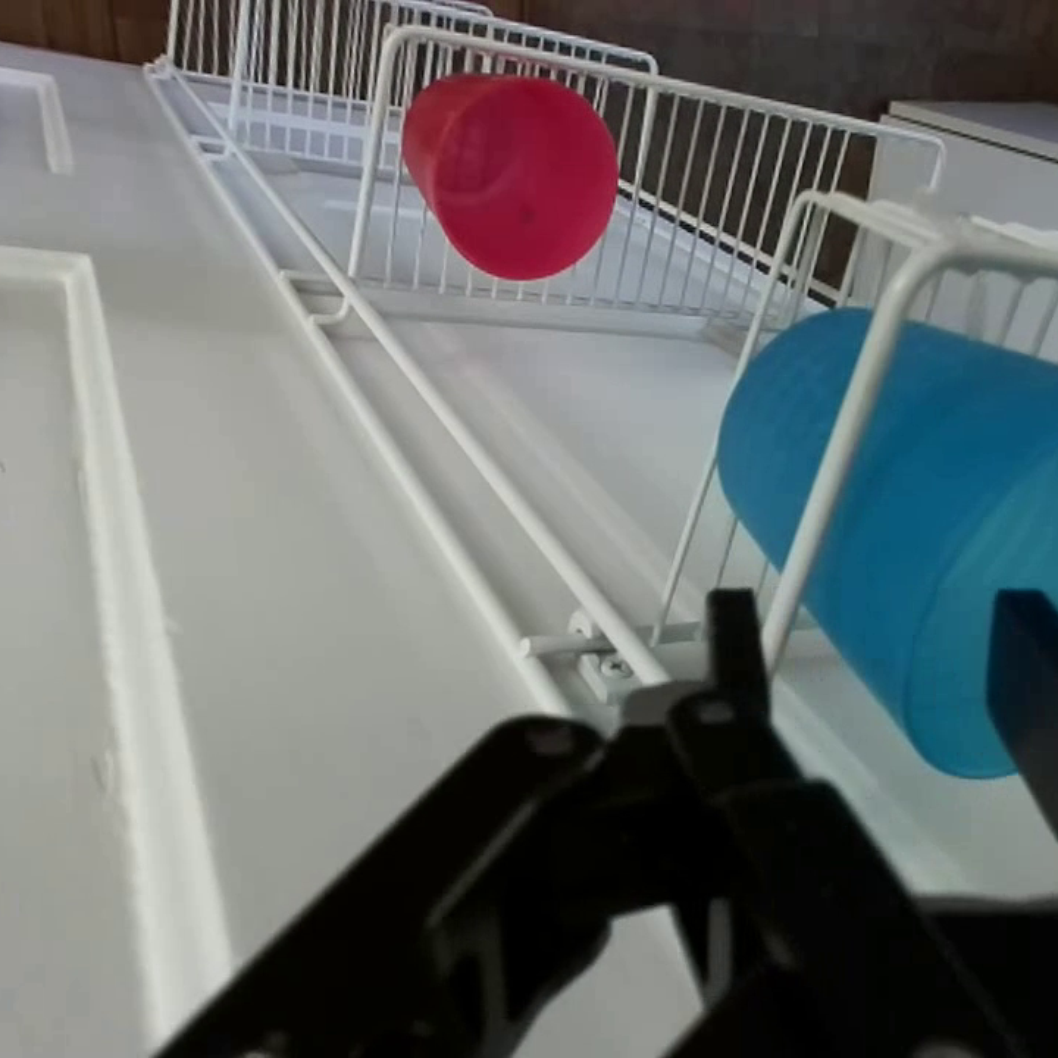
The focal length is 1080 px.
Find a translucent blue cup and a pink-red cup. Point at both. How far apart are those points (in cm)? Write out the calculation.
Translucent blue cup: at (1039, 479), depth ≈ 17.3 cm
Pink-red cup: at (510, 156), depth ≈ 42.5 cm
Gap in the image plane ≈ 18.8 cm
Depth gap = 42.5 - 17.3 = 25.2 cm
Straight-line distance = sqrt(gap in the image plane^2 + depth gap^2) = sqrt(18.8^2 + 25.2^2) = 31.4 cm
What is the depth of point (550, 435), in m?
0.405
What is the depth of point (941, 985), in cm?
7.6
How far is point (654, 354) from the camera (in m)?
0.542
